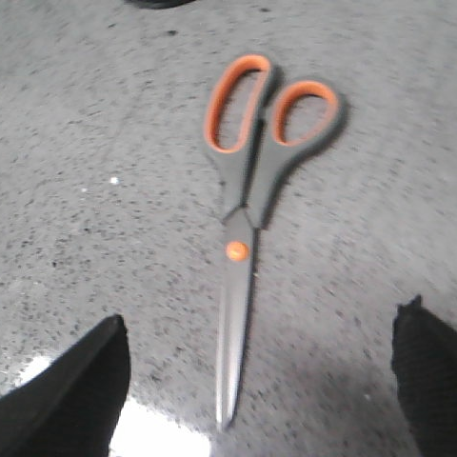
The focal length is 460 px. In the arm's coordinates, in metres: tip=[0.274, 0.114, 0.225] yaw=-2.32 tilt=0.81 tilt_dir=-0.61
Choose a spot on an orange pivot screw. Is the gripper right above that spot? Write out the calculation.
Orange pivot screw: at (236, 249)
Spot straight below the gripper: (301, 386)
Offset right in the image ≈ -0.027 m
Offset up in the image ≈ 0.065 m
Image right, in the arm's axes = (cos(yaw), sin(yaw)) = (cos(-2.32), sin(-2.32)) = (-0.681, -0.732)
Image up, in the arm's axes = (-sin(yaw), cos(yaw)) = (0.732, -0.681)
Move = offset right × image right + offset up × image up = -0.027 × (-0.681, -0.732) + 0.065 × (0.732, -0.681) = (0.066, -0.025) m
Target = tip + move = (0.274, 0.114) + (0.066, -0.025) = (0.340, 0.089) m
Distance to move = √(0.066² + (-0.025)²) = 0.071 m
Lined up (within 0.02 m)? 0.071 ≥ 0.02, so no
